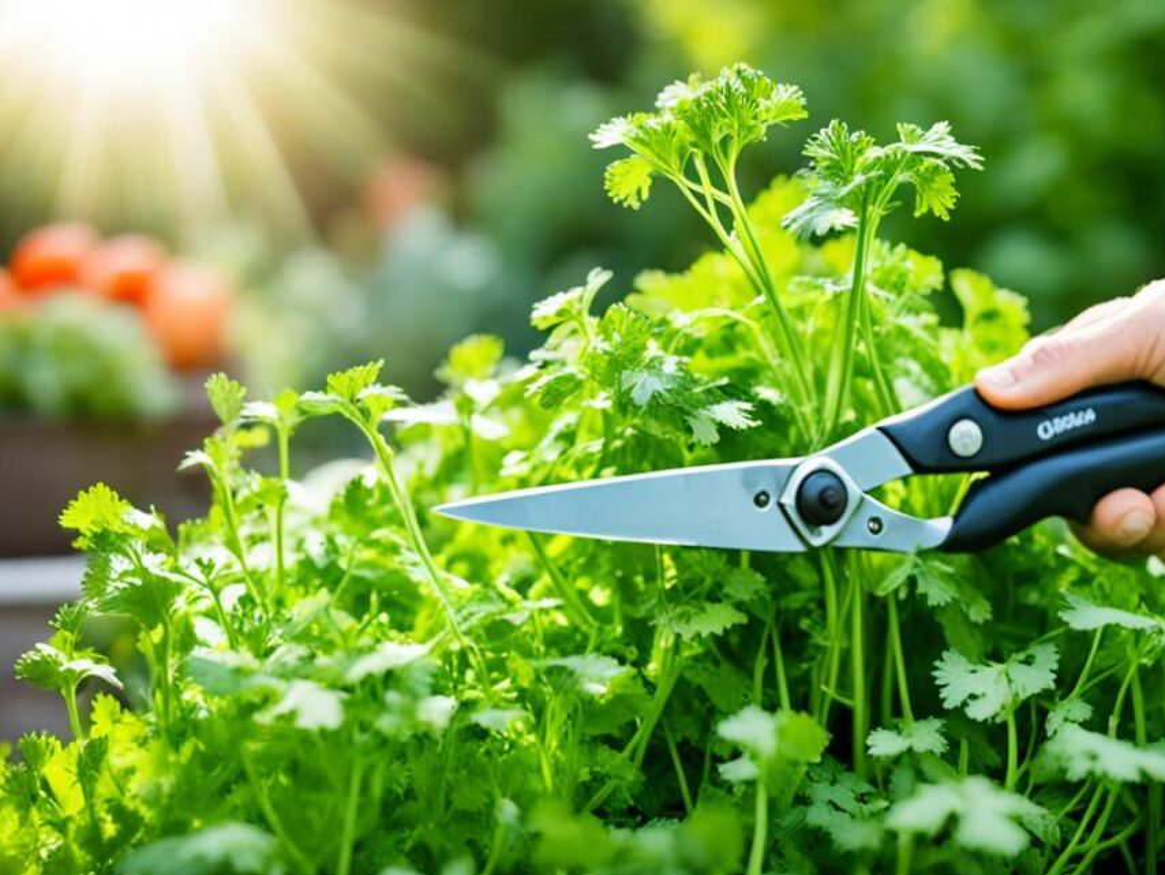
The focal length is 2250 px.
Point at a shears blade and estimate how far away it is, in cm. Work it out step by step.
Position in the image: (652, 508)
Edge pixels: (435, 511), (776, 508)
Size in pixels = √((776 − 435)² + (511 − 508)²) = 341 px
Physical size ≈ 9.2 cm
Distance = focal length × physical size / size in pixels = 2250 × 9.2 / 341 = 60.7 cm
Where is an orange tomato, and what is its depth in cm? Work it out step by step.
Position in the image: (188, 314)
Edge pixels: (183, 264), (194, 369)
Size in pixels = √((194 − 183)² + (369 − 264)²) = 106 px
Physical size ≈ 6.6 cm
Distance = focal length × physical size / size in pixels = 2250 × 6.6 / 106 = 140.1 cm
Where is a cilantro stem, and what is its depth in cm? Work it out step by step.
Position in the image: (768, 290)
Edge pixels: (723, 160), (809, 430)
Size in pixels = √((809 − 723)² + (430 − 160)²) = 283 px
Physical size ≈ 7.6 cm
Distance = focal length × physical size / size in pixels = 2250 × 7.6 / 283 = 60.4 cm
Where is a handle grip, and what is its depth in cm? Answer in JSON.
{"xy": [1160, 459], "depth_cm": 64.3}
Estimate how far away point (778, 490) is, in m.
0.608
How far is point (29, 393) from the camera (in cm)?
119.0
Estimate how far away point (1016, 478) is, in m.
0.628
